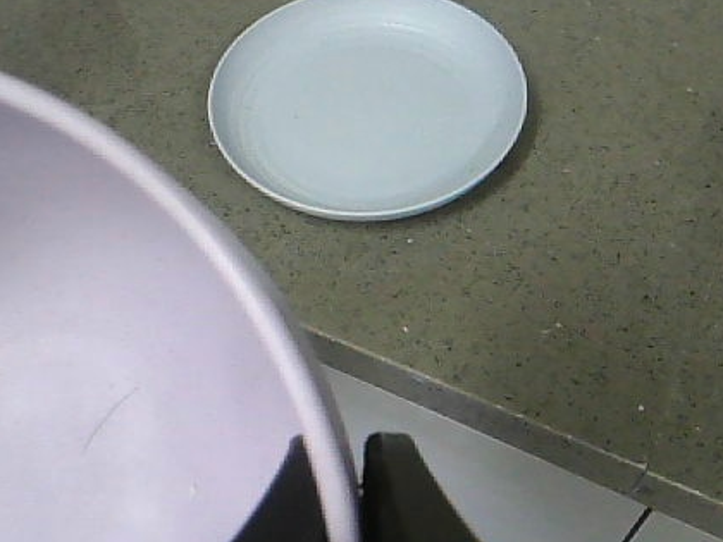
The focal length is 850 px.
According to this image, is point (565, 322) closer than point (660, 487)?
No

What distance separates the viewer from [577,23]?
0.669m

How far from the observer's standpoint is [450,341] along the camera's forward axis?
51.2 cm

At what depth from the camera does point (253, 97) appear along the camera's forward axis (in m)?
0.620

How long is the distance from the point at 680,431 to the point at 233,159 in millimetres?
325

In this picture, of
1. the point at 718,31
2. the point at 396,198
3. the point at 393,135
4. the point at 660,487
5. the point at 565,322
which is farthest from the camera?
the point at 718,31

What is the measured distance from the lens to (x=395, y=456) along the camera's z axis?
0.350 feet

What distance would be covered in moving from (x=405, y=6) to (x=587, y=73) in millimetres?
147

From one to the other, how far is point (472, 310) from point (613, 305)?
0.086 meters

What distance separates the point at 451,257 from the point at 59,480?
1.334ft

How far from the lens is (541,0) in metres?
0.686

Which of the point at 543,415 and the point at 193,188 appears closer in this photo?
the point at 543,415

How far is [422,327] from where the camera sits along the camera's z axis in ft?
1.703

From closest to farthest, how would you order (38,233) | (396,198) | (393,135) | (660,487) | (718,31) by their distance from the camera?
(38,233), (660,487), (396,198), (393,135), (718,31)

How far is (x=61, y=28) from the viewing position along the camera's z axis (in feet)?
2.258

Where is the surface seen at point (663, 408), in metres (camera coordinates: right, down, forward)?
(0.171, 0.078, 0.483)

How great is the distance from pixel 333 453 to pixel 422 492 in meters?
0.013

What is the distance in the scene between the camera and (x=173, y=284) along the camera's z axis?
0.472 ft

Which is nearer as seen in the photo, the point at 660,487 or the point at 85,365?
the point at 85,365

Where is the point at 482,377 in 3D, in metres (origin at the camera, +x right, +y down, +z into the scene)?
(0.071, 0.063, 0.498)

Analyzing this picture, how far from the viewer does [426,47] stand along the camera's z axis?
646mm

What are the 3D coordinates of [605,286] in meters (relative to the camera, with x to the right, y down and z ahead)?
(0.152, 0.010, 0.530)

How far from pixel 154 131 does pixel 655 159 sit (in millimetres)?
356
